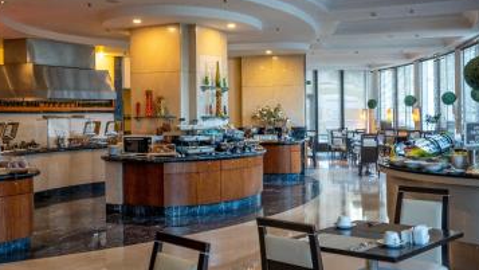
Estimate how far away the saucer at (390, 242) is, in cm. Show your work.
Endpoints: (377, 241), (403, 241)
Actual span ≈ 16.7 cm
Span in pixels = 403 - 377 = 26 px
Focal length ≈ 550 px
Depth = focal length × actual span / span in pixels = 550 × 16.7 / 26 = 353.3 cm
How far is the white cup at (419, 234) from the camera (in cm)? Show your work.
Endpoints: (421, 224), (421, 245)
Actual span ≈ 13.2 cm
Span in pixels = 245 - 224 = 21 px
Depth = focal length × actual span / span in pixels = 550 × 13.2 / 21 = 345.7 cm
